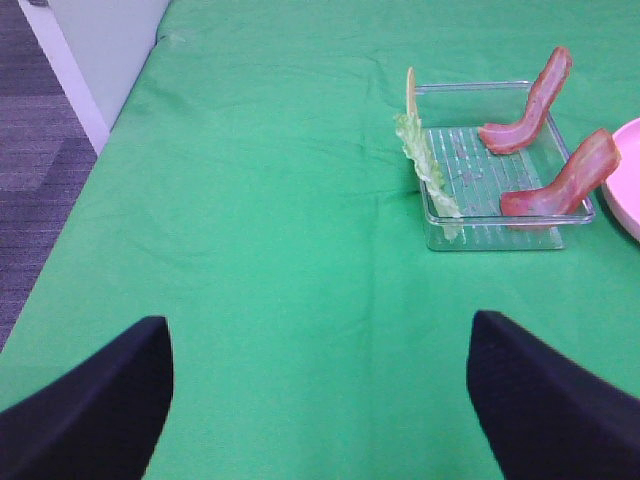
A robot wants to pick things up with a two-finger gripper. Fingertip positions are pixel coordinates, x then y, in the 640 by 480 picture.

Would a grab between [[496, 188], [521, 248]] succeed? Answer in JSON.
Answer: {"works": true}

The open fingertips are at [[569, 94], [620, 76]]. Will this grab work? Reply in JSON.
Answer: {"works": false, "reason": "slips"}

